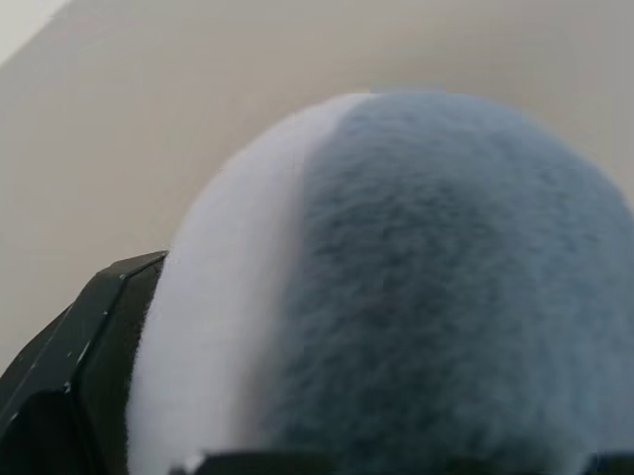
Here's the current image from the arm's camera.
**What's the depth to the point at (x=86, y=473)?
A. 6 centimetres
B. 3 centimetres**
A.

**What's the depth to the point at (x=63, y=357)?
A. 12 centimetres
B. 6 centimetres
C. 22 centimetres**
B.

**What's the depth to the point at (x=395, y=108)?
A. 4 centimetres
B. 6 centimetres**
B.

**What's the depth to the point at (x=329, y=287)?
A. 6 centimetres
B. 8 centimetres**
A.

